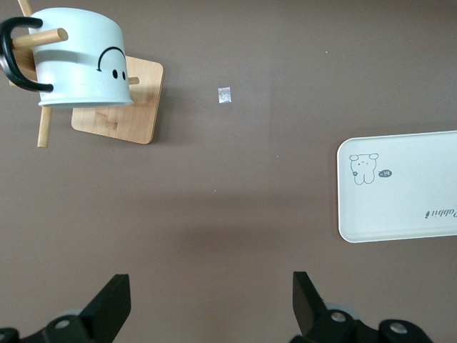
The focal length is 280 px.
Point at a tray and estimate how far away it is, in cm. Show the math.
Position in the image: (397, 180)
Endpoints: (394, 136), (401, 238)
Apparent span = √((401 - 394)² + (238 - 136)²) = 102 px
True span ≈ 22.0 cm
Depth = focal length · true span / apparent span = 280 · 22.0 / 102 = 60.4 cm
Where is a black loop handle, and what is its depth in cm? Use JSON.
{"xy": [33, 86], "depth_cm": 25.9}
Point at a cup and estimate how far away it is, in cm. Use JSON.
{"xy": [81, 69], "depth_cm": 26.6}
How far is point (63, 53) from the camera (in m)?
0.257
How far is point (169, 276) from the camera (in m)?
0.598
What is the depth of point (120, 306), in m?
0.137
